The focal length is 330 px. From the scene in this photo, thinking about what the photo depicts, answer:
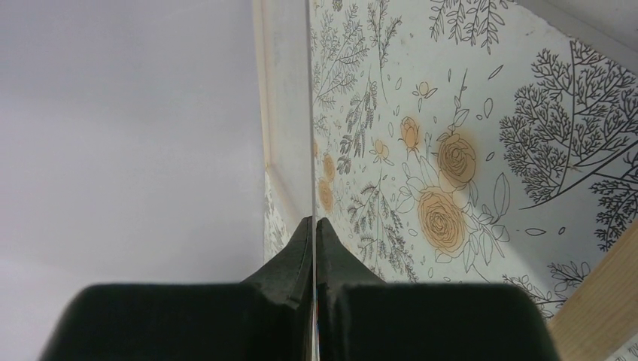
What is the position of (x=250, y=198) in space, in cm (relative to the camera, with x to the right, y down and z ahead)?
(-15.7, 3.2, 71.1)

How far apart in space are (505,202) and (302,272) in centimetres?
10.9

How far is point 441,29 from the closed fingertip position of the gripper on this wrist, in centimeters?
11.2

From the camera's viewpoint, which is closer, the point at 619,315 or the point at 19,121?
the point at 619,315

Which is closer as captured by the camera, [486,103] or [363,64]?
[486,103]

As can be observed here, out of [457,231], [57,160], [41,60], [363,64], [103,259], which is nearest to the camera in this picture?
[457,231]

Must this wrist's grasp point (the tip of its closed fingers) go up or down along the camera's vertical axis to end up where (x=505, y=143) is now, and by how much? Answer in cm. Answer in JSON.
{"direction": "up", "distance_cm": 3.6}

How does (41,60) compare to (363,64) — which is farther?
(41,60)

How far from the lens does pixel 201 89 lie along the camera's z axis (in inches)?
18.76

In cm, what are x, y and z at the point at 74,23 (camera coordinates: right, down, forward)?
(-27.5, -17.9, 35.8)

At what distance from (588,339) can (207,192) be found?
24.37 inches

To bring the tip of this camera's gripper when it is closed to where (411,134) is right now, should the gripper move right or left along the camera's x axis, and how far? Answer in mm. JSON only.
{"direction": "right", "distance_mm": 55}

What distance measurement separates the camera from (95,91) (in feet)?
1.370

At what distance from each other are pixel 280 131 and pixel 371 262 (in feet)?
0.810

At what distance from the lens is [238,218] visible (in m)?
0.746

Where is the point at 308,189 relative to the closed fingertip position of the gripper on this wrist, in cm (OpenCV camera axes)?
(-1.7, -1.2, 27.0)

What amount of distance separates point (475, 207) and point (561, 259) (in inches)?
1.72

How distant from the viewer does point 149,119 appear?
476 mm

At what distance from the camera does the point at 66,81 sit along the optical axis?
0.396 meters

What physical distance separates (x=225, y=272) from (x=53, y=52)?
67.4cm

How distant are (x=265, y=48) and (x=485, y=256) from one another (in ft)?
1.287

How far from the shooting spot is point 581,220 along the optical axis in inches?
4.63

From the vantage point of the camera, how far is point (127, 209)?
23.08 inches

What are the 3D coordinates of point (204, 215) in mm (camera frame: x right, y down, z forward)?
(-249, 66, 688)

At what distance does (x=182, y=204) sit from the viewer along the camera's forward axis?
637 millimetres

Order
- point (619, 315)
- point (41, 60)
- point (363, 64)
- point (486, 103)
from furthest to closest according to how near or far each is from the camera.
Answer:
point (41, 60), point (363, 64), point (486, 103), point (619, 315)

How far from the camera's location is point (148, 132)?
0.492 meters
